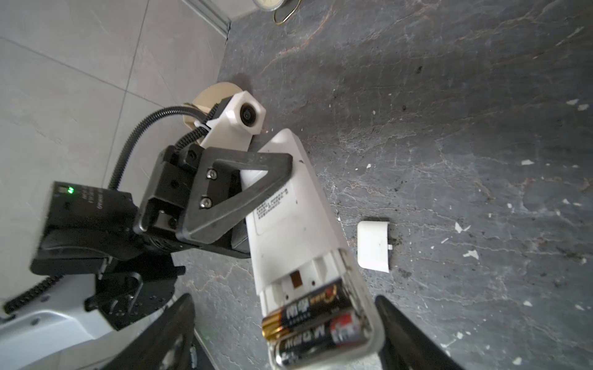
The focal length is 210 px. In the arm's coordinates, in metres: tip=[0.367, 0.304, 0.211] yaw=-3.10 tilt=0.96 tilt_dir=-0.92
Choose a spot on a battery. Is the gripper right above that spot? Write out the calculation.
Battery: pixel (328, 299)
Where the gripper would land: (285, 302)
Error right in the image ~ 0.021 m
Error up in the image ~ 0.004 m
Image right, in the arm's axes = (cos(yaw), sin(yaw)) = (cos(-3.10), sin(-3.10)) = (-0.999, -0.042)
Image up, in the arm's axes = (-sin(yaw), cos(yaw)) = (0.042, -0.999)
Move = error right * image right + error up * image up = 0.021 * (-0.999, -0.042) + 0.004 * (0.042, -0.999) = (-0.021, -0.005) m
Goal = tip + move = (0.367, 0.304) + (-0.021, -0.005) = (0.346, 0.299) m
Distance to move = sqrt((-0.021)**2 + (-0.005)**2) = 0.022 m
Lined up (within 0.02 m)? 0.022 >= 0.02, so no
